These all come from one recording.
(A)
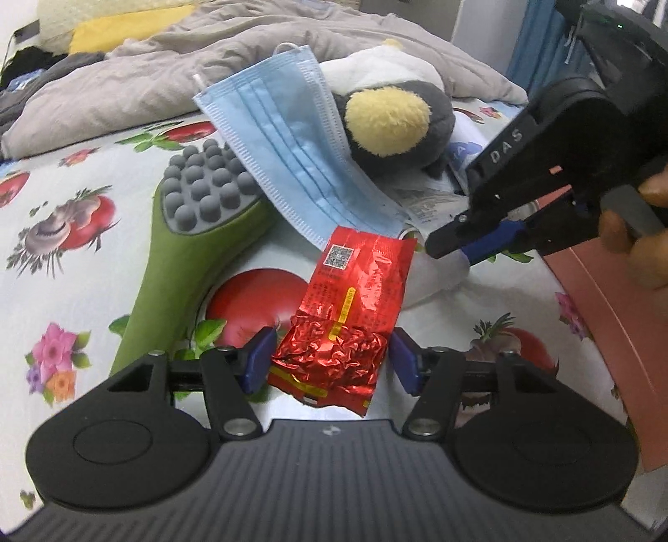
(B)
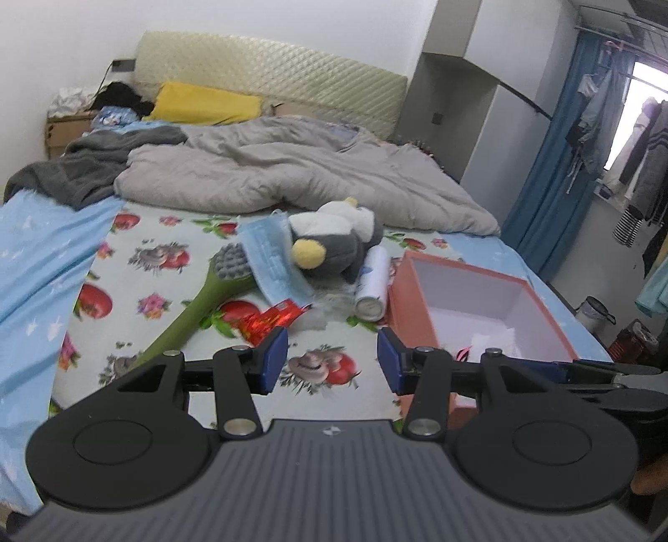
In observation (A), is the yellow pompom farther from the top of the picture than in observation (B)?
no
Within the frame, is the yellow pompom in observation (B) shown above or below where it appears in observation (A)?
below
